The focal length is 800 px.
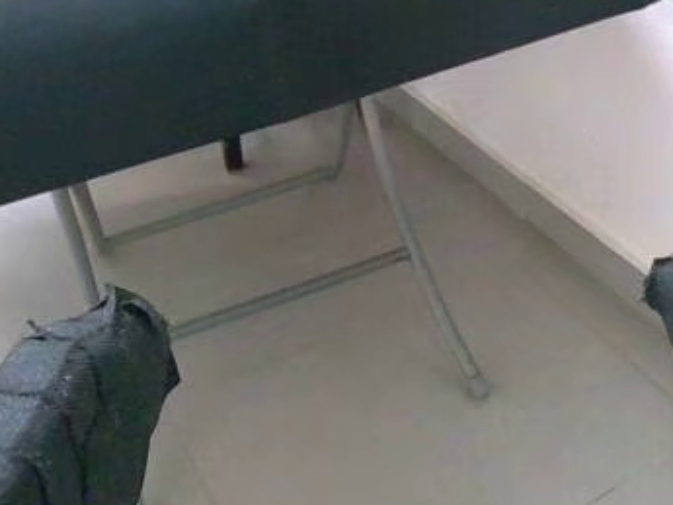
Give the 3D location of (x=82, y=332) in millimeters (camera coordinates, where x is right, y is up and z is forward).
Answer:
(-27, -9, 87)

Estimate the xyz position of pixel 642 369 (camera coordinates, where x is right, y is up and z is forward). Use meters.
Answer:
(0.439, -0.168, 1.129)

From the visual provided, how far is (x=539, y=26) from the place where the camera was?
1.705ft

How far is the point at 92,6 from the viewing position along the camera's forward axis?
0.440m

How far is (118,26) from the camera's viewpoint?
0.445 m

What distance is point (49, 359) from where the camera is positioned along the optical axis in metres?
0.082

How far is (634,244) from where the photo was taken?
1.113 meters

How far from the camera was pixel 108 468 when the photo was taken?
0.083 m

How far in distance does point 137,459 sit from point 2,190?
415 millimetres

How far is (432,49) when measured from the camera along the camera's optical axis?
503mm

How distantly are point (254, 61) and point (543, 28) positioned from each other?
0.196 m

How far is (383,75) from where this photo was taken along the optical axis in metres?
0.501

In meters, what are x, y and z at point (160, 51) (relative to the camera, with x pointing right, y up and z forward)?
(-0.100, 0.115, 0.456)

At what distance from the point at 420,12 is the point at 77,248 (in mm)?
654

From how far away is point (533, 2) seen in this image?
51.1 centimetres

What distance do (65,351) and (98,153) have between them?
0.409 metres
